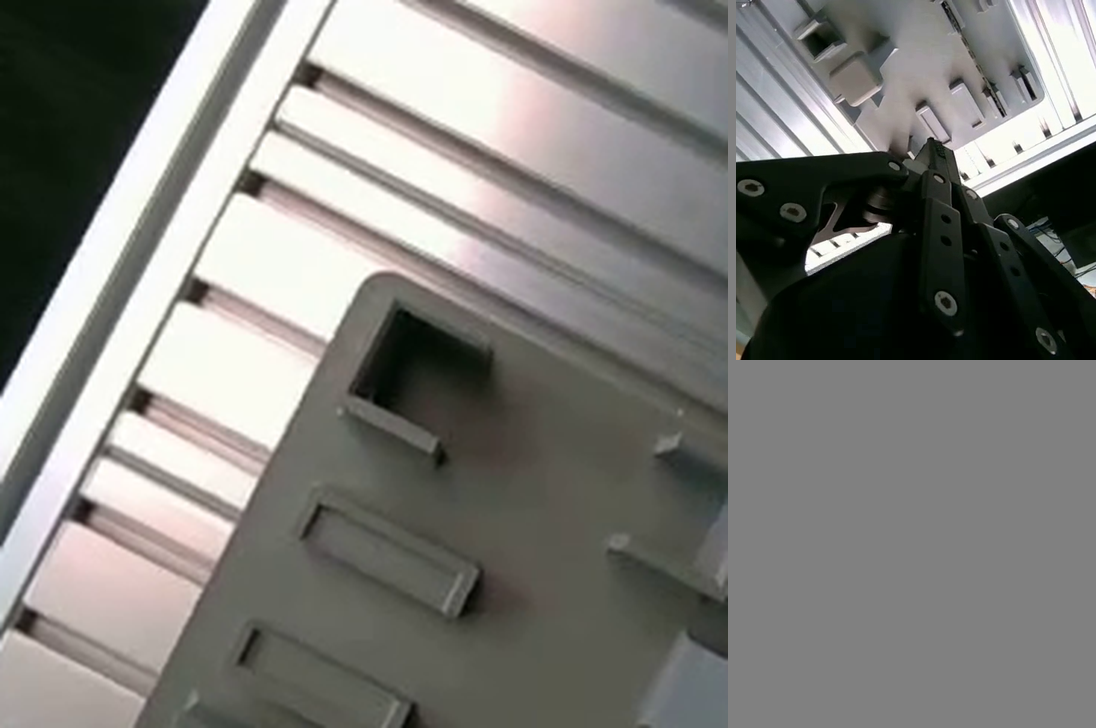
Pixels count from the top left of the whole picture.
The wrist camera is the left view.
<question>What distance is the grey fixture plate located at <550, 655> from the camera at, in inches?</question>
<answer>14 in</answer>
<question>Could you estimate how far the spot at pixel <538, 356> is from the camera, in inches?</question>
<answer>15 in</answer>
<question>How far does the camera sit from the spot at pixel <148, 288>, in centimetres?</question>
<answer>39 cm</answer>
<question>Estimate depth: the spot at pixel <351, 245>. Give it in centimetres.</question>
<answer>39 cm</answer>
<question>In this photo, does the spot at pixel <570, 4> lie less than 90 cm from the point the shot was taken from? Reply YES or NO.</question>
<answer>YES</answer>
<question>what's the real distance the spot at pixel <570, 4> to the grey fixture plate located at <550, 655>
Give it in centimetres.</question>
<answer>21 cm</answer>
